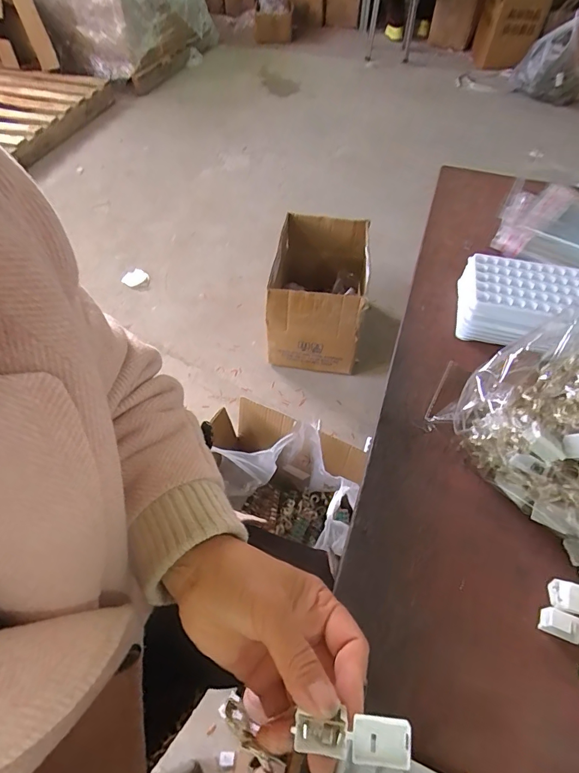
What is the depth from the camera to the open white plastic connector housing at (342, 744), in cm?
19.7
